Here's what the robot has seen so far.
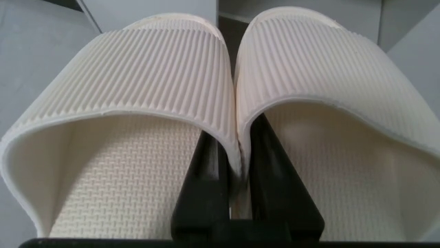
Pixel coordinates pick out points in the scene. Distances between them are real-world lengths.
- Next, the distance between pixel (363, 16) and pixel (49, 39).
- 103.1 centimeters
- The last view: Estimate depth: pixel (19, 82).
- 80.1 centimeters
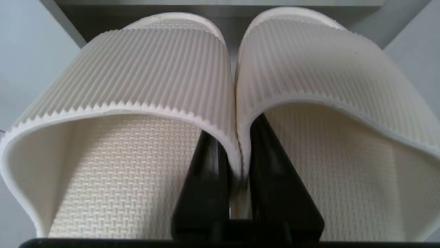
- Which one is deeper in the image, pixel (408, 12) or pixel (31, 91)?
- pixel (31, 91)
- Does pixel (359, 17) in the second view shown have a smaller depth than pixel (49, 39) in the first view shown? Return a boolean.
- true
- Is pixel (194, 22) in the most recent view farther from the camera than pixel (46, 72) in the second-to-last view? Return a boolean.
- false
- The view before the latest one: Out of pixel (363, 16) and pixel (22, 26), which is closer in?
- pixel (363, 16)
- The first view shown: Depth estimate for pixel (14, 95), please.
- 78.3 centimeters
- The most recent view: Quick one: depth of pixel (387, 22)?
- 19.4 centimeters
